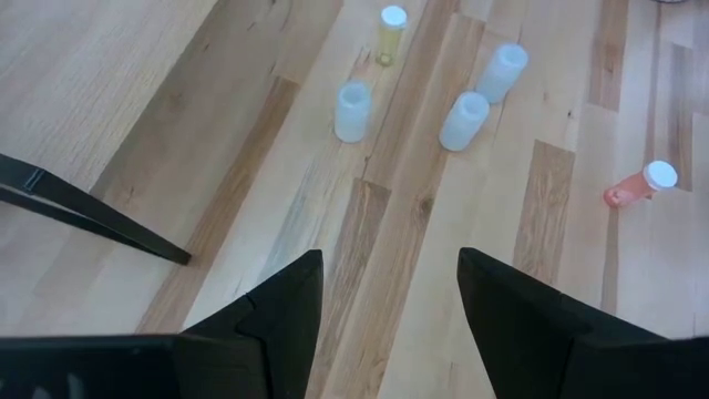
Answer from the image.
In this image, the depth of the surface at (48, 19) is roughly 22 centimeters.
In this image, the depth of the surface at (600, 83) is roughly 43 centimeters.
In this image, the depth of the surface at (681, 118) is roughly 42 centimeters.
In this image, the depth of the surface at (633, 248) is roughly 36 centimeters.
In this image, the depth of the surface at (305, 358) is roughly 8 centimeters.
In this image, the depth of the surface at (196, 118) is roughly 37 centimeters.
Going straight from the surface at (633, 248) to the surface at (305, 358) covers 40 centimeters.
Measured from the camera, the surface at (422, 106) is 40 centimeters away.
